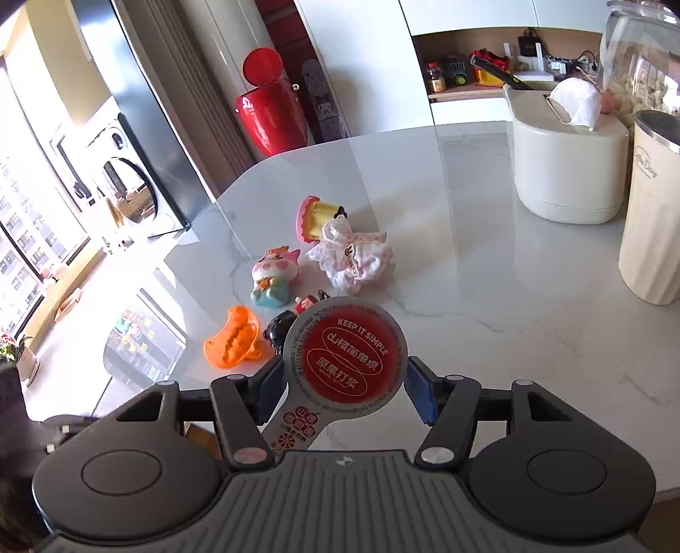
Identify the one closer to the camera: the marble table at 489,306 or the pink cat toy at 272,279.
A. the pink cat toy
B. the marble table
B
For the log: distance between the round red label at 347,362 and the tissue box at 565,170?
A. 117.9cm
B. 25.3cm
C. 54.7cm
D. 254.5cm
B
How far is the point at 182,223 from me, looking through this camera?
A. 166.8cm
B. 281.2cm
A
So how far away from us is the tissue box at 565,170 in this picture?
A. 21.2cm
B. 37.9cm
A
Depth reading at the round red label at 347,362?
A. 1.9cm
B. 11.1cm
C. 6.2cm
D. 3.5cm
B
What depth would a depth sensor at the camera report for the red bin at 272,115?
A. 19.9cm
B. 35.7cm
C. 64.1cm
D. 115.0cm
D
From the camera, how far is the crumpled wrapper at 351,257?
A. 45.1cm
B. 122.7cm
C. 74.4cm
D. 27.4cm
D
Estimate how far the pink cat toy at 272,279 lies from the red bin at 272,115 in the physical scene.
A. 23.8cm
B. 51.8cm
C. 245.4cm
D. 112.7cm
D
